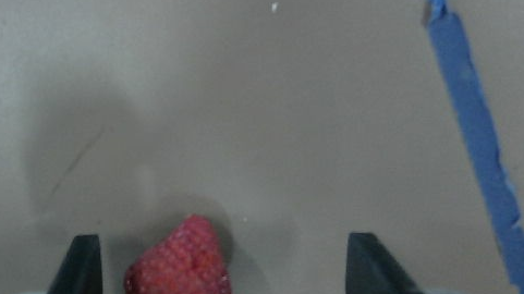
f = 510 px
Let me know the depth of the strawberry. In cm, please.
13.8
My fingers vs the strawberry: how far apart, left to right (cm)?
left: 1.4
